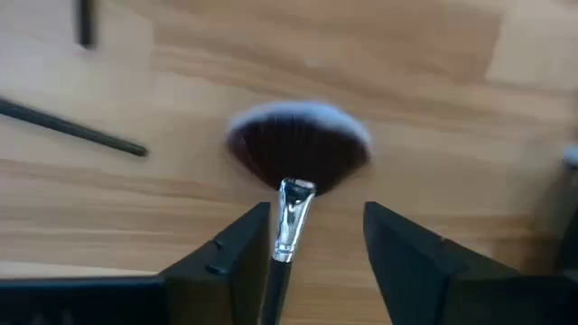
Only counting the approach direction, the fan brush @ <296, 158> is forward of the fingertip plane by 1.5 in.
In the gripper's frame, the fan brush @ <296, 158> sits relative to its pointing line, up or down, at 0.3 in up.
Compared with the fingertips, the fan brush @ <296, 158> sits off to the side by 0.4 in left.
